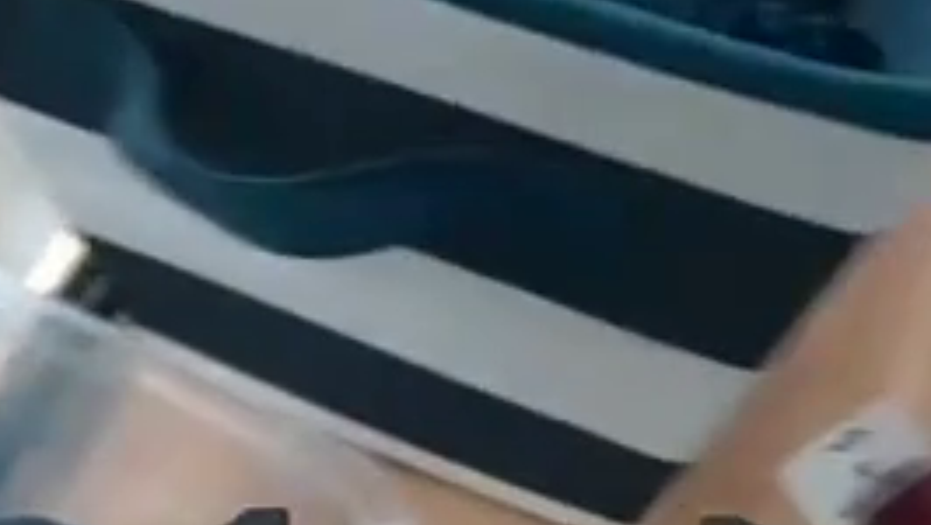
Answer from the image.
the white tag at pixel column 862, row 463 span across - 0.03 m.
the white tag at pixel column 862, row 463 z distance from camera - 0.45 m.
